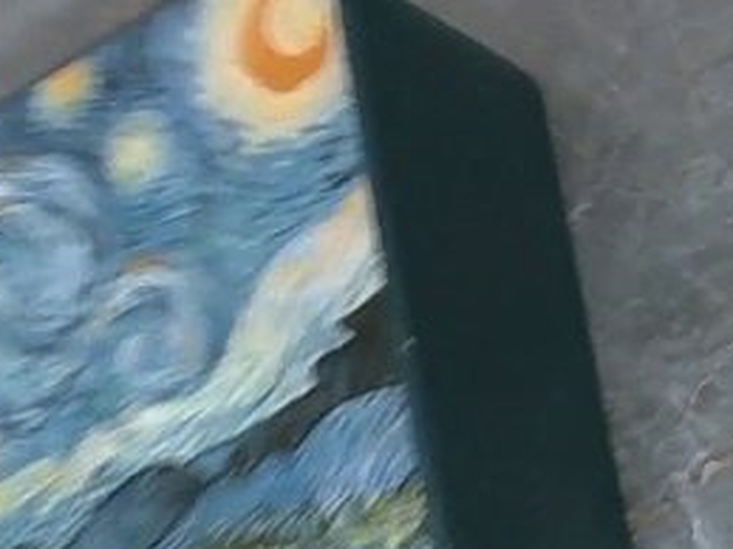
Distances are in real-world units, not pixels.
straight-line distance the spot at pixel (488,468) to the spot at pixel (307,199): 2 inches.
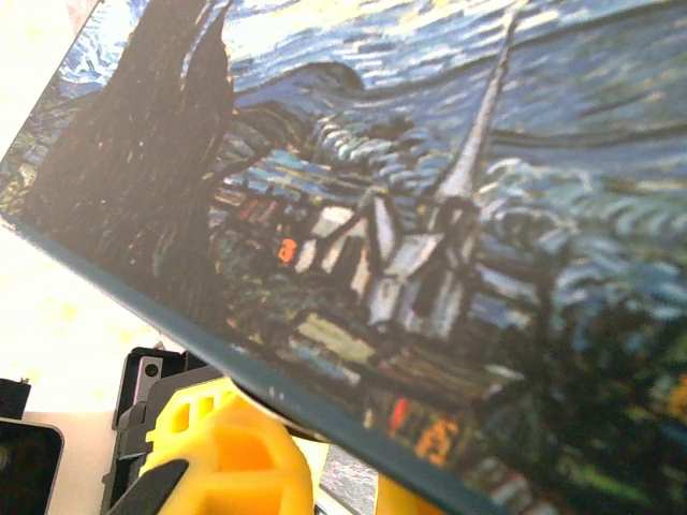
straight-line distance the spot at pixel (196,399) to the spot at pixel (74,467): 2 inches.
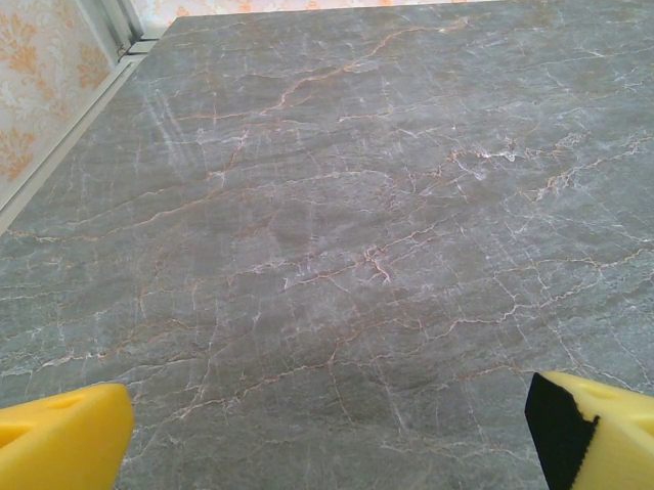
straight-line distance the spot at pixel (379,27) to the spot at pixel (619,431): 14 inches.
